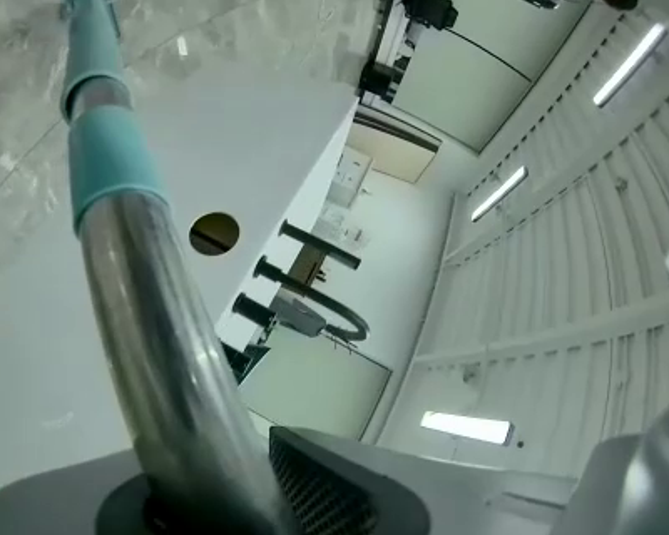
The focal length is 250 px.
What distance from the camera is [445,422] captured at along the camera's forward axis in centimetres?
228.1

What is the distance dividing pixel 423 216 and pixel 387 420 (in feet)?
12.46

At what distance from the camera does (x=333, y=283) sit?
4.16m

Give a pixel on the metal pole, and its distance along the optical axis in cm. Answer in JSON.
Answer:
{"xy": [158, 335], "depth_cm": 6.2}

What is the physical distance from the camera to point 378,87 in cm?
429.5

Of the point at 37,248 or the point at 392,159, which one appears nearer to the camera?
the point at 37,248

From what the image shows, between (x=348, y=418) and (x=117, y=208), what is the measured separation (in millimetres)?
4150

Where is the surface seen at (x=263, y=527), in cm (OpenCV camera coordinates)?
(-1.5, 7.7, 5.0)

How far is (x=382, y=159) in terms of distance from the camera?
5.19 m

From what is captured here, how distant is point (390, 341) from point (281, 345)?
177.2cm

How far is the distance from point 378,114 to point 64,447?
5.92m

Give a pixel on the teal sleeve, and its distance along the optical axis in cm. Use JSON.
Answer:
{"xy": [107, 152], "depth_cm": 7.9}

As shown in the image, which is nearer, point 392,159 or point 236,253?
point 236,253

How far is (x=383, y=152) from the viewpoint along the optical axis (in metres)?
5.06

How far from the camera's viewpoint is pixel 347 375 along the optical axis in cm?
372.1

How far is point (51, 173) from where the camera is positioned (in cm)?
36.0

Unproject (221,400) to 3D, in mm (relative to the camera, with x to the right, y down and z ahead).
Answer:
(-34, 42, 66)

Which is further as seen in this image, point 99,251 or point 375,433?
point 375,433

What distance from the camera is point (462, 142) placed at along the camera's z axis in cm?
507.7
